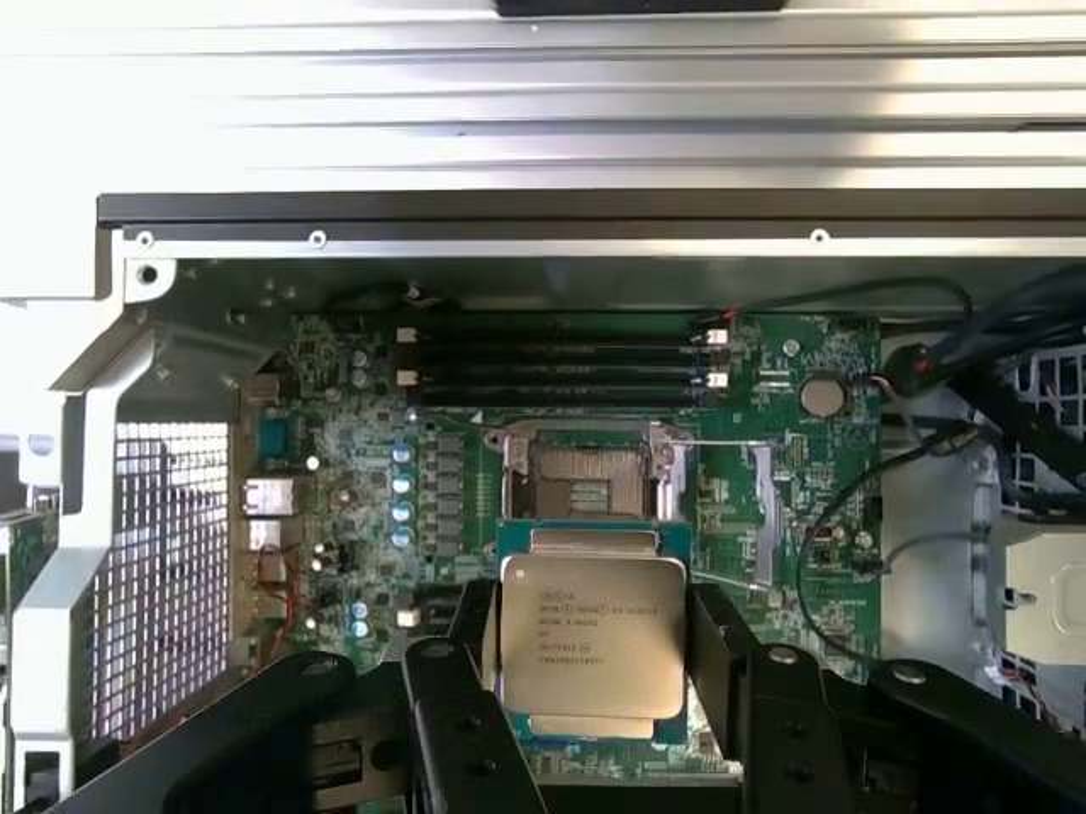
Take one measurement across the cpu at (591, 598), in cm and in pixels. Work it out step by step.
Real size ≈ 4.4 cm
Edge pixels: (588, 736), (594, 524)
Size in pixels = sqrt((594 - 588)^2 + (736 - 524)^2) = 212 px
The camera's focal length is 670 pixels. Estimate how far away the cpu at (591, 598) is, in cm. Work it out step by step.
Distance = focal length * real size / size in pixels = 670 * 4.4 / 212 = 13.9 cm
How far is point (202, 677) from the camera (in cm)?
27.5
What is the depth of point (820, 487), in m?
0.33
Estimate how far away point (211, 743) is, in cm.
8.1
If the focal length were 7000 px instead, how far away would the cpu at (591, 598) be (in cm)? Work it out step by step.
Distance = focal length * real size / size in pixels = 7000 * 4.4 / 212 = 145.3 cm
